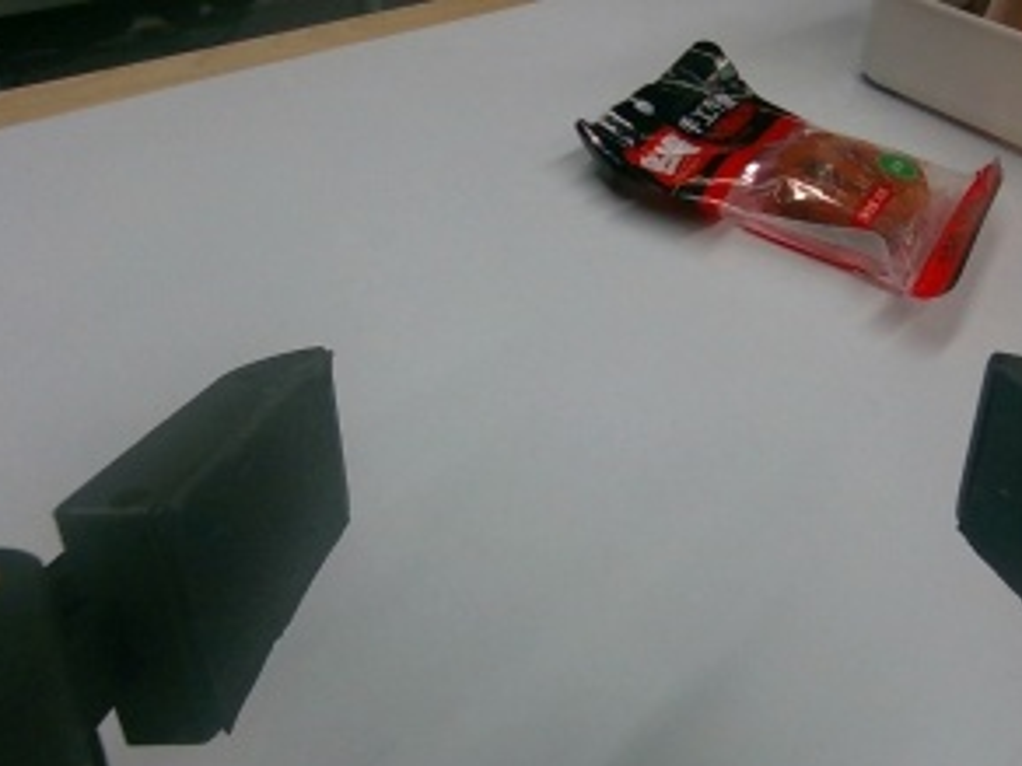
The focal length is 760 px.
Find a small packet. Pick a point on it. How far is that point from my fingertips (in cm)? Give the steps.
Where the fingertips would meet: pixel (638, 387), depth ≈ 10.8 cm
Small packet: pixel (824, 190), depth ≈ 27.8 cm
Ahead = object depth - fingertip depth = 27.8 - 10.8 = 17.0 cm
Right of the fingertips ≈ 7.6 cm
Down from the fingertips ≈ -8.0 cm
Straight-line distance = √(ahead² + right² + down²) = √(17.0² + 7.6² + (-8.0)²) = 20.3 cm
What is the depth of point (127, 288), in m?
0.235
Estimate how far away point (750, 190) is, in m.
0.282
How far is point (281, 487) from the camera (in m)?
0.079
